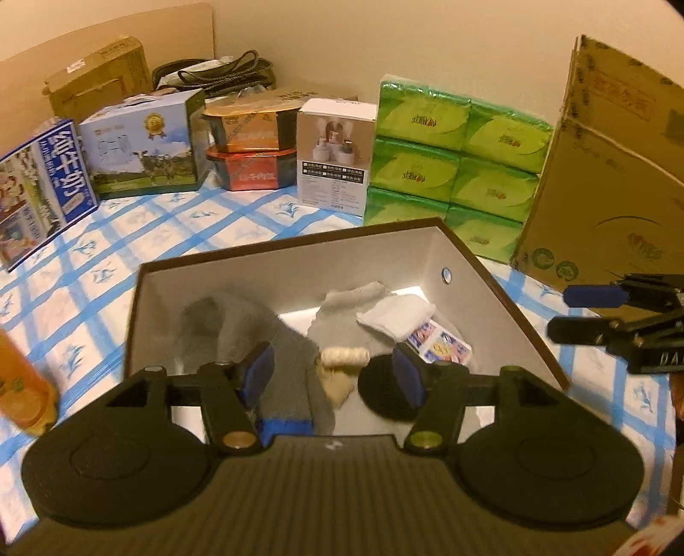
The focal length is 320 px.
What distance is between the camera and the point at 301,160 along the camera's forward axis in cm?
53.2

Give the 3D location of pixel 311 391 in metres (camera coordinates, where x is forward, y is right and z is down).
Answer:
(0.282, -0.020, 0.113)

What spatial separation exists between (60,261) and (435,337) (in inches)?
25.64

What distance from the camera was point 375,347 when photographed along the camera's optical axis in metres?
0.36

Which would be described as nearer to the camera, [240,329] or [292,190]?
[240,329]

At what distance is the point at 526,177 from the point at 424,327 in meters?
0.28

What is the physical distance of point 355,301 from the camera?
39.3 centimetres

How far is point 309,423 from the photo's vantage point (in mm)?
267

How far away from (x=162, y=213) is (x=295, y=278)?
0.38 m

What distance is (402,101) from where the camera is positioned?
15.70 inches

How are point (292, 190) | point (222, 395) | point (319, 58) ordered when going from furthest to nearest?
point (319, 58)
point (292, 190)
point (222, 395)

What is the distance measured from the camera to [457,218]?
476mm

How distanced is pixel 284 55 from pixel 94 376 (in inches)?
52.75

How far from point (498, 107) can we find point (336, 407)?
0.45 metres

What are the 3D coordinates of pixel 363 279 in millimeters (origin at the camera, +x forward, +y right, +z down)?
(393, 37, 11)

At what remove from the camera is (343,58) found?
3.281 feet

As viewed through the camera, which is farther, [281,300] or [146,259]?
[146,259]

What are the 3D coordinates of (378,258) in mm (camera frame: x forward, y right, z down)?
(376, 53, -15)

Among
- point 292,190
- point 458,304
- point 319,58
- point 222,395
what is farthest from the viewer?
point 319,58

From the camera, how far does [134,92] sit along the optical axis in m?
0.94

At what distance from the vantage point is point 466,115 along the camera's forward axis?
1.258ft

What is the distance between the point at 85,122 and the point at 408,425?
80.3 cm
